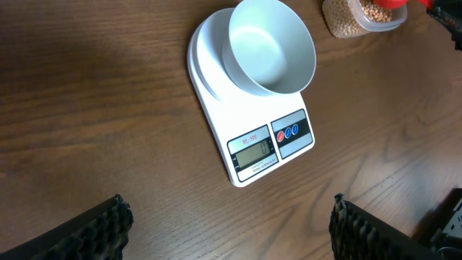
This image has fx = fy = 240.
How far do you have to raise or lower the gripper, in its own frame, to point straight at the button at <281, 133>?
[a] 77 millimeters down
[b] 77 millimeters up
a
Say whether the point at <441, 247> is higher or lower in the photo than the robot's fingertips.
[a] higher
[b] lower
b
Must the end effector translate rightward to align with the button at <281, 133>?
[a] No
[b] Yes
b
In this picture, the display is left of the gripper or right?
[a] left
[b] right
b
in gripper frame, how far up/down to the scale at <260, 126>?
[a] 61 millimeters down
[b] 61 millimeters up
a
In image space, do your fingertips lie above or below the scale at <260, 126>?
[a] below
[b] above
a
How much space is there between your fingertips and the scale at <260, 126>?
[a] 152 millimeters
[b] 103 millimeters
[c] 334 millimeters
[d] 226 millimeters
d
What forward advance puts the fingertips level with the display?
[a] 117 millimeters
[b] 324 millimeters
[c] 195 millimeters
c
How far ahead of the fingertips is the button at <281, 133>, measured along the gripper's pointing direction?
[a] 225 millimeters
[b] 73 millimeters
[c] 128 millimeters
a
